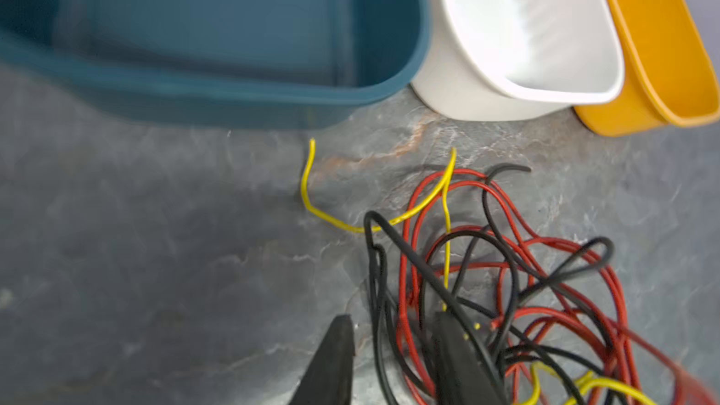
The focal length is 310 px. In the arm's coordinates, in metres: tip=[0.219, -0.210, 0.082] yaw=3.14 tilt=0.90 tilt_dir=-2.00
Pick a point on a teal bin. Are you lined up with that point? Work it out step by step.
Teal bin: at (202, 5)
Where the gripper would land if lowered straight down: (317, 312)
Error right in the image ≈ -0.071 m
Error up in the image ≈ 0.141 m
Image right, in the arm's axes = (cos(yaw), sin(yaw)) = (cos(3.14), sin(3.14)) = (-1.000, 0.002)
Image up, in the arm's axes = (-sin(yaw), cos(yaw)) = (-0.002, -1.000)
Move = error right * image right + error up * image up = -0.071 * (-1.000, 0.002) + 0.141 * (-0.002, -1.000) = (0.071, -0.141) m
Goal = tip + move = (0.219, -0.210) + (0.071, -0.141) = (0.290, -0.351) m
Length of the move = sqrt(0.071^2 + (-0.141)^2) = 0.158 m
Lined up (within 0.02 m)? 0.158 >= 0.02, so no
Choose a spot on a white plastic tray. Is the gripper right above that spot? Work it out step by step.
White plastic tray: at (526, 55)
Where the gripper would land if lowered straight down: (317, 312)
Error right in the image ≈ 0.176 m
Error up in the image ≈ 0.188 m
Image right, in the arm's axes = (cos(yaw), sin(yaw)) = (cos(3.14), sin(3.14)) = (-1.000, 0.002)
Image up, in the arm's axes = (-sin(yaw), cos(yaw)) = (-0.002, -1.000)
Move = error right * image right + error up * image up = 0.176 * (-1.000, 0.002) + 0.188 * (-0.002, -1.000) = (-0.176, -0.188) m
Goal = tip + move = (0.219, -0.210) + (-0.176, -0.188) = (0.043, -0.398) m
Length of the move = sqrt((-0.176)^2 + (-0.188)^2) = 0.258 m
Lined up (within 0.02 m)? 0.258 >= 0.02, so no
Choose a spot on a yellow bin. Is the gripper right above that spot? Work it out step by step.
Yellow bin: at (670, 86)
Where the gripper would land if lowered straight down: (317, 312)
Error right in the image ≈ 0.366 m
Error up in the image ≈ 0.193 m
Image right, in the arm's axes = (cos(yaw), sin(yaw)) = (cos(3.14), sin(3.14)) = (-1.000, 0.002)
Image up, in the arm's axes = (-sin(yaw), cos(yaw)) = (-0.002, -1.000)
Move = error right * image right + error up * image up = 0.366 * (-1.000, 0.002) + 0.193 * (-0.002, -1.000) = (-0.366, -0.192) m
Goal = tip + move = (0.219, -0.210) + (-0.366, -0.192) = (-0.147, -0.402) m
Length of the move = sqrt((-0.366)^2 + (-0.192)^2) = 0.413 m
Lined up (within 0.02 m)? 0.413 >= 0.02, so no
